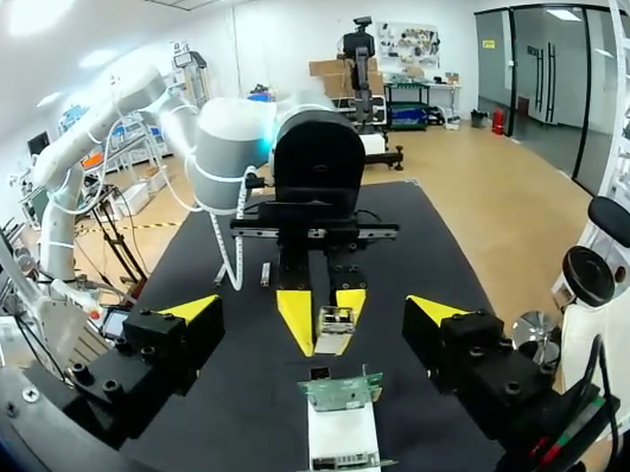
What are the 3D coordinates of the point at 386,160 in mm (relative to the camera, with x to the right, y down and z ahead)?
(664, -697, 2198)

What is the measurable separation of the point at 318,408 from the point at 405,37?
4165 millimetres

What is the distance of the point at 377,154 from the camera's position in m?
2.152

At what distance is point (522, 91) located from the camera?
2.188m

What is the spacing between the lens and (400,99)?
3.257 m

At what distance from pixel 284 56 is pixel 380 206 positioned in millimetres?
3355

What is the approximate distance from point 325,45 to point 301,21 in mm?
508

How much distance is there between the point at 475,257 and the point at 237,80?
3.615 meters

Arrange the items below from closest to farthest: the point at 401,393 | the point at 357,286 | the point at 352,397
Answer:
the point at 357,286 → the point at 352,397 → the point at 401,393

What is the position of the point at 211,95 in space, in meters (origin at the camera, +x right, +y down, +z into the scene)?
(-1.582, -2.073, 3.105)

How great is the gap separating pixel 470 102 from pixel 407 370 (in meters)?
4.664

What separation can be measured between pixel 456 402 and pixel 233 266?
464mm

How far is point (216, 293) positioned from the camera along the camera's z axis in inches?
17.40

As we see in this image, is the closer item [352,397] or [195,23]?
[352,397]

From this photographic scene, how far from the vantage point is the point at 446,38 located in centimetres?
259.7

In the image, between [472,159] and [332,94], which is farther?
[332,94]

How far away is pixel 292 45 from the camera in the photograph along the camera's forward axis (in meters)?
2.734

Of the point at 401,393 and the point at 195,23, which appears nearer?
the point at 401,393

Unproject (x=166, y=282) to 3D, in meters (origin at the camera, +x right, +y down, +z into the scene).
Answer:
(-0.322, 0.109, 0.472)

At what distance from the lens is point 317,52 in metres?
2.826

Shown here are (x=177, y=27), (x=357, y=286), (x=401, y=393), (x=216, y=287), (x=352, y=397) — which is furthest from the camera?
(x=177, y=27)

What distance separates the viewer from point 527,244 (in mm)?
1307

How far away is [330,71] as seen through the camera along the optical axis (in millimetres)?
2752
